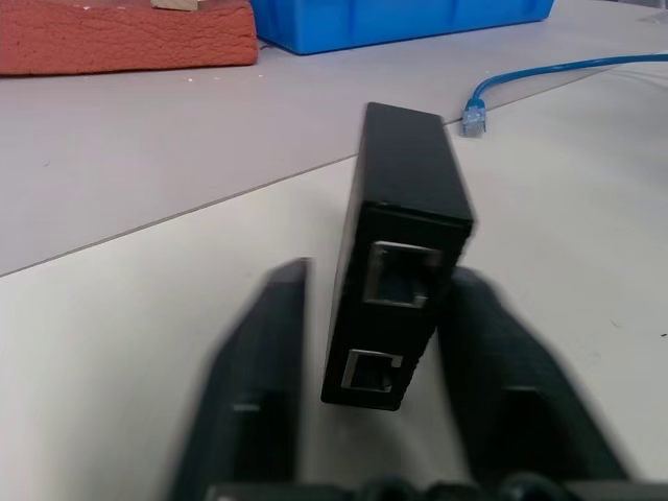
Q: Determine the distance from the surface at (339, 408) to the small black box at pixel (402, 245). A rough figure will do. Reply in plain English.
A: Estimated: 5 centimetres.
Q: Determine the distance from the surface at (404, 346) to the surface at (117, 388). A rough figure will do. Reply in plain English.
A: Estimated: 7 centimetres.
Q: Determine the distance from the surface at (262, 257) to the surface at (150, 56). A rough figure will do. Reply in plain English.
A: Estimated: 22 centimetres.
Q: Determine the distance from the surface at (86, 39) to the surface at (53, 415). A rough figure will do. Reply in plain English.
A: Estimated: 26 centimetres.
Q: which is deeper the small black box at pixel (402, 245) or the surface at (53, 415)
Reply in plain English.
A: That's the surface at (53, 415).
